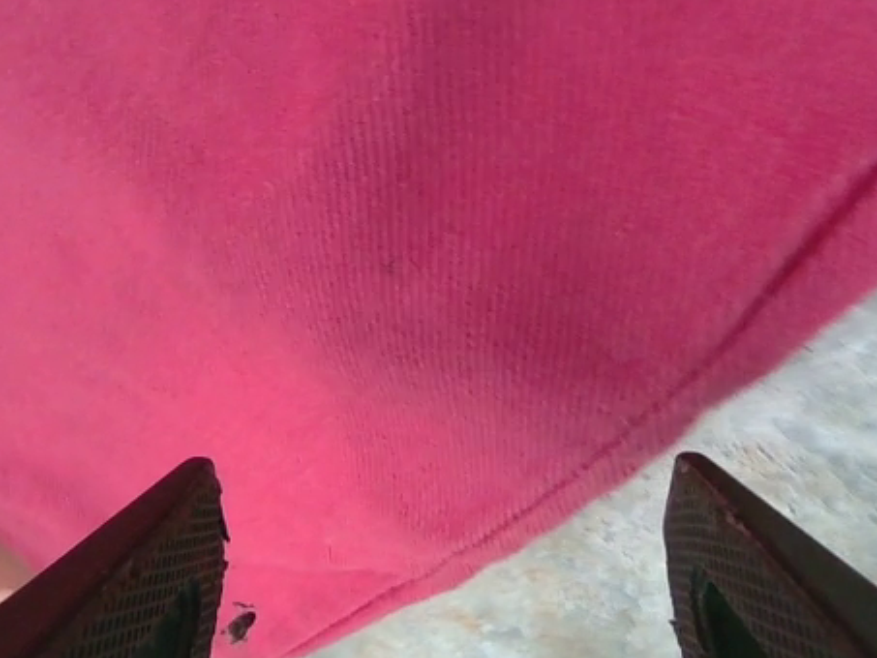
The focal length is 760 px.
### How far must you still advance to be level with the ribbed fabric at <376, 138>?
2.3 cm.

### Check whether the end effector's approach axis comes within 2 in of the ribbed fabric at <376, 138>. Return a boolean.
True

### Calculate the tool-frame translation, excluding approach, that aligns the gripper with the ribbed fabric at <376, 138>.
Left: 0.9 cm and up: 4.0 cm.

